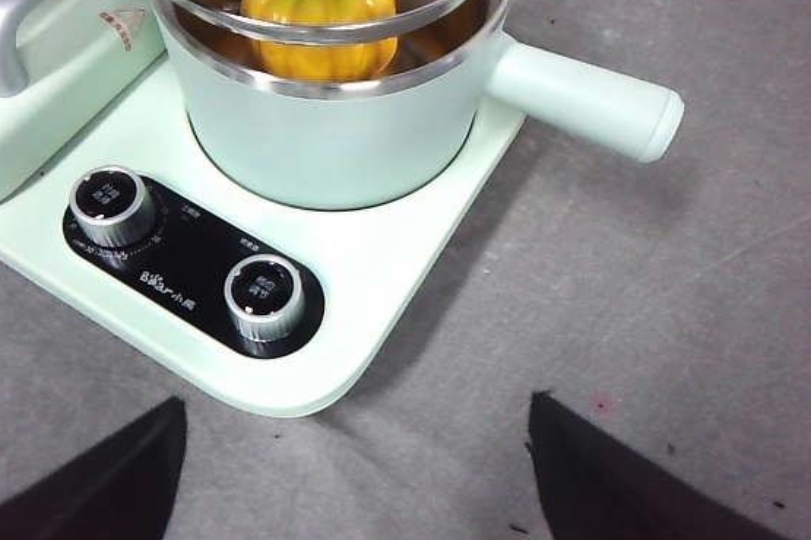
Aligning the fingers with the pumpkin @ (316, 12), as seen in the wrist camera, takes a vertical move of 6.8 cm up.
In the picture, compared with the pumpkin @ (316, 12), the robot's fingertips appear lower.
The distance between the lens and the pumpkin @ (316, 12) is 31.4 cm.
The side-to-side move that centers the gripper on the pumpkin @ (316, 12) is 1.9 cm left.
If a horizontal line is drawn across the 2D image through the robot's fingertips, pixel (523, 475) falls below it.
